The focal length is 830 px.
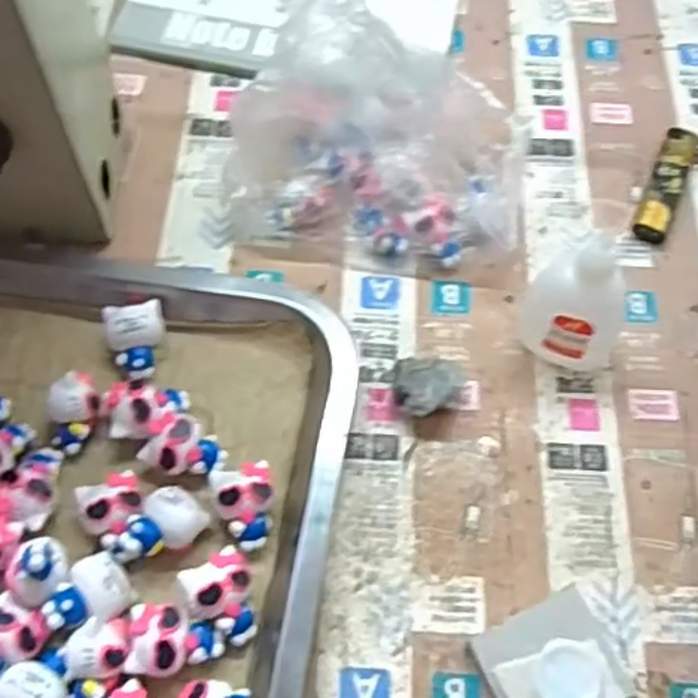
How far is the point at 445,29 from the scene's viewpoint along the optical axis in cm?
50.9

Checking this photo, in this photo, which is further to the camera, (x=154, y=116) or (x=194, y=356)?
(x=154, y=116)

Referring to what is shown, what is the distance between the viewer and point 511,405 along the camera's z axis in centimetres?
39.2

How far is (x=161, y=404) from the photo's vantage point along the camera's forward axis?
0.368 meters

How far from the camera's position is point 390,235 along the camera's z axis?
42.4 cm

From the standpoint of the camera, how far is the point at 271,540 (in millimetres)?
353

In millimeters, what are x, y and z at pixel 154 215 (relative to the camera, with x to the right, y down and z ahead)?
(-104, -71, 447)

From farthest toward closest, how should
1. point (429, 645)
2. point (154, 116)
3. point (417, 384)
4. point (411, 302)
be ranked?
point (154, 116) > point (411, 302) > point (417, 384) > point (429, 645)

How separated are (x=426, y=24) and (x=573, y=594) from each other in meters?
0.347

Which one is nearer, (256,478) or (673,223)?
(256,478)

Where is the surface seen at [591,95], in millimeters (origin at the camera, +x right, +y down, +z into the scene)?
(145, -151, 491)

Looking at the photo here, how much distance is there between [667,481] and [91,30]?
0.343 m

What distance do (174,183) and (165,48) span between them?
3.87 inches

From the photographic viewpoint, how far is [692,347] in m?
0.410

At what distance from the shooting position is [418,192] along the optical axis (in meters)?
0.420

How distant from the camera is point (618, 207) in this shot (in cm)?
45.0

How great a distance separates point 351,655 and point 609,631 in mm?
107

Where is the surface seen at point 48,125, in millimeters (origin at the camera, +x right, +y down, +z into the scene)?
(-128, -96, 361)

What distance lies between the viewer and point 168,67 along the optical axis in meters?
0.499

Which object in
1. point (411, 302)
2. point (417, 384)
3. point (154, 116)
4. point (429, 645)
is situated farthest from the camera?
point (154, 116)

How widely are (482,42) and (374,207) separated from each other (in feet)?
0.529

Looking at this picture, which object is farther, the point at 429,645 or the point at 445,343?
the point at 445,343

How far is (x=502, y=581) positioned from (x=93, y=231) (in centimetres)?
25.8
